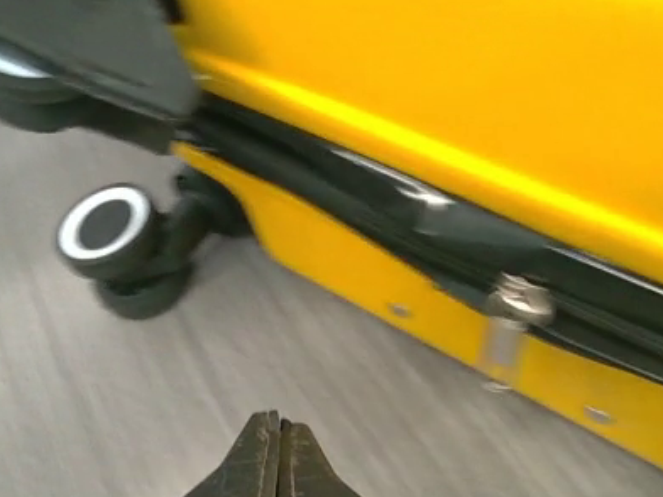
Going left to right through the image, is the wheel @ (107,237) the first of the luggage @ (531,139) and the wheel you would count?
yes
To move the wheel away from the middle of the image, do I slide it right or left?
left
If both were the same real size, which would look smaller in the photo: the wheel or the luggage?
the wheel
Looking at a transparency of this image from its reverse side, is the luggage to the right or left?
left
